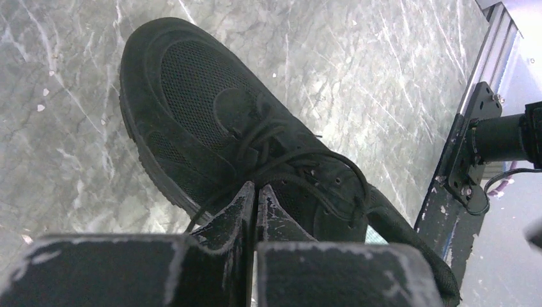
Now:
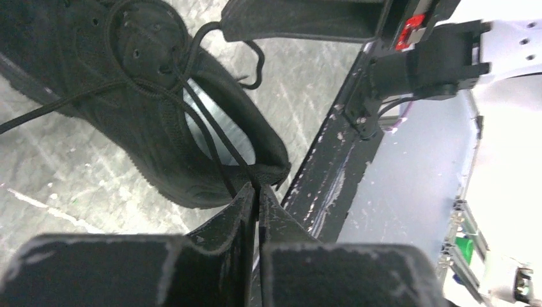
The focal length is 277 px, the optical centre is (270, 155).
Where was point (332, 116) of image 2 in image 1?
[434, 190]
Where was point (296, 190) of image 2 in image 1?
hidden
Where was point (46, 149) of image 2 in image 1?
hidden
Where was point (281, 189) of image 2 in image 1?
hidden
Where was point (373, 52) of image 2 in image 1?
[471, 114]
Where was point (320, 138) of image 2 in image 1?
[423, 215]
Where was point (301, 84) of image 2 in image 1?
[402, 161]
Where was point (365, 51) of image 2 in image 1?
[462, 113]
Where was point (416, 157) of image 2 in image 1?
[528, 221]
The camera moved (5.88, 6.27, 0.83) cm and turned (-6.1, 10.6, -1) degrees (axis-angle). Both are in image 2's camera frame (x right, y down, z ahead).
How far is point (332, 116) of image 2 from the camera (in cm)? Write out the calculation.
Same point in image 1: (434, 190)
Lens distortion: small
Corrected for the turn = (434, 190) rotated by (6.1, -10.6, 1) degrees = (370, 161)
Disparity in y = 161 - 116 = 45 px
Pixels from centre = 161 - 155 = 6 px
Depth = (focal length * move down - pixels from centre * move ahead) / disparity = (277 * 6.27 - 6 * 0.83) / 45 = (1736.79 - 4.98) / 45 = 1731.81 / 45 = 38.5 cm
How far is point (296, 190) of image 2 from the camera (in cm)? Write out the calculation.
Same point in image 1: hidden, so can't triangulate
Depth by eye ≈ 35.1 cm
